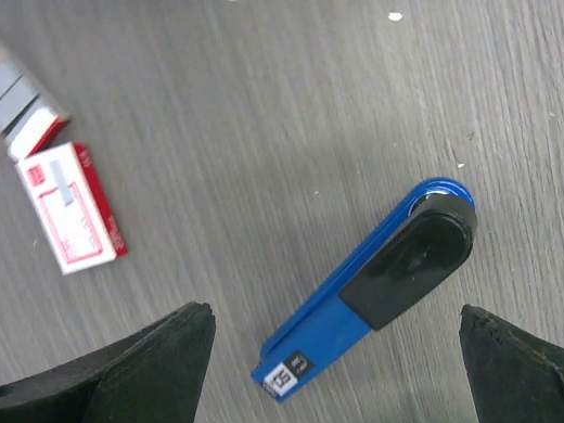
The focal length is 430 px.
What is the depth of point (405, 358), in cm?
25.2
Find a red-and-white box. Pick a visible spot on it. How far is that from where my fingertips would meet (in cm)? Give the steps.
Where the fingertips would meet: pixel (336, 314), depth ~ 14.9 cm
Red-and-white box: pixel (59, 176), depth ~ 23.9 cm
Forward = object depth - fingertip depth = 23.9 - 14.9 = 9.0 cm
Right of the fingertips ~ -16.0 cm
Down from the fingertips ~ -6.7 cm
Distance = sqrt(forward**2 + right**2 + down**2) = sqrt(9.0**2 + (-16.0)**2 + (-6.7)**2) = 19.5 cm
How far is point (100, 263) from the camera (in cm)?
25.0
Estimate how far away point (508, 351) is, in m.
0.109
